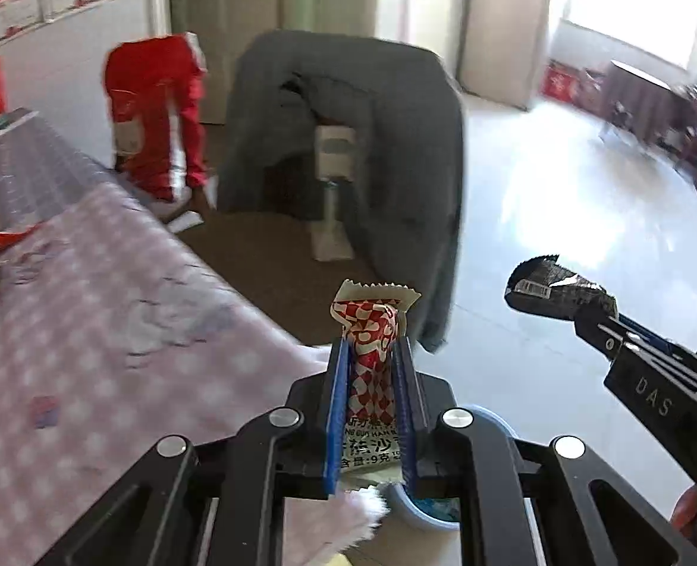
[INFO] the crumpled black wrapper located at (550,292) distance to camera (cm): 18
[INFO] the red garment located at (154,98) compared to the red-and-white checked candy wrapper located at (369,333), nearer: red-and-white checked candy wrapper
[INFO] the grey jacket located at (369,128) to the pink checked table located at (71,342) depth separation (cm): 33
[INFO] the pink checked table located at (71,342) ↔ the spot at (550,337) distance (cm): 120
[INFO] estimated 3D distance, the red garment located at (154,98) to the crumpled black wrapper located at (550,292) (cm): 89
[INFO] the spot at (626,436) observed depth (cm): 78
